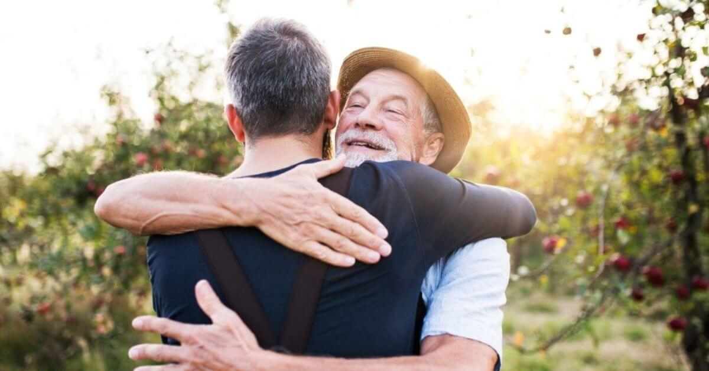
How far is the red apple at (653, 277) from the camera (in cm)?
398.6
